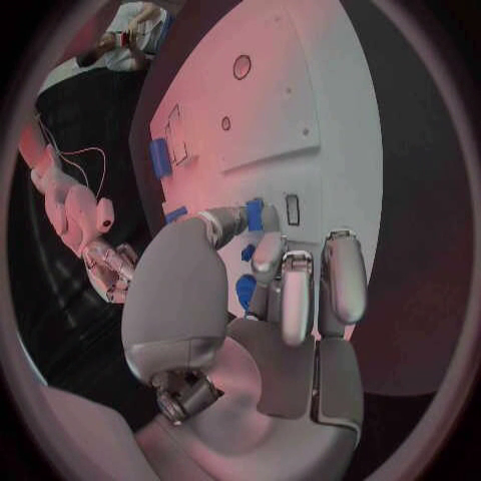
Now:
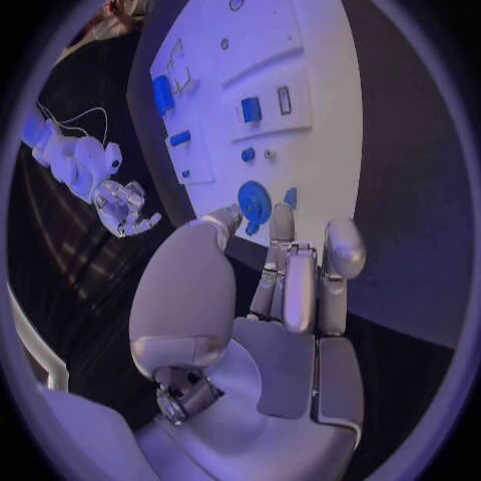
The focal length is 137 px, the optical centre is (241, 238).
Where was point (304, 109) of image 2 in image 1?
[314, 223]
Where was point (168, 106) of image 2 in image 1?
[166, 174]
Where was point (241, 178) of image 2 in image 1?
[239, 271]
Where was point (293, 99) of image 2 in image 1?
[302, 211]
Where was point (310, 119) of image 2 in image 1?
[320, 235]
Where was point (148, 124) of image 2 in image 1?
[147, 181]
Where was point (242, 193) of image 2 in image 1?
[240, 290]
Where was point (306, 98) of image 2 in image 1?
[318, 211]
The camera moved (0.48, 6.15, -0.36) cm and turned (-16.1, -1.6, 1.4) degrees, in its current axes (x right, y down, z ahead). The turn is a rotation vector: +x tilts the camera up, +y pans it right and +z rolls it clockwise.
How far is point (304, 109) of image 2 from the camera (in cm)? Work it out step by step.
Same point in image 1: (314, 223)
Lens distortion: too large to triangulate
Depth ~ 10.6 cm
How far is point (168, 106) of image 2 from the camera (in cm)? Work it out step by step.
Same point in image 1: (166, 174)
Lens distortion: too large to triangulate
Depth ~ 21.2 cm
